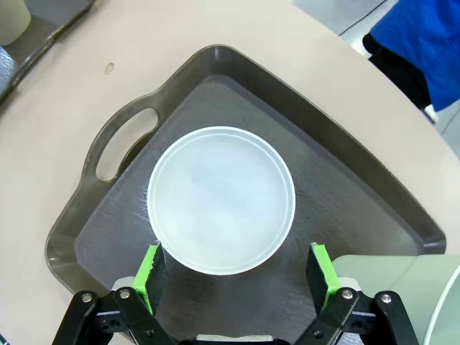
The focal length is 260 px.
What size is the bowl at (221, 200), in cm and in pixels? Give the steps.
Actual span ≈ 11.4 cm
Edge pixels: (146, 200), (295, 200)
Span in pixels = 295 - 146 = 149 px
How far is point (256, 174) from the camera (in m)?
0.22
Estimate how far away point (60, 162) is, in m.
0.24
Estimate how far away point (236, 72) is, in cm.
26.4
